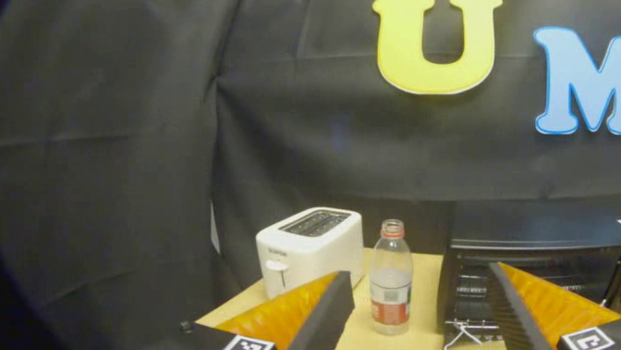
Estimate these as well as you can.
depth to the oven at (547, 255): 28 centimeters
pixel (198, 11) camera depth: 74 centimeters
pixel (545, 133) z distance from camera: 54 centimeters
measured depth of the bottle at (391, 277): 40 centimeters
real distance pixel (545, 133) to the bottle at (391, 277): 55 centimeters
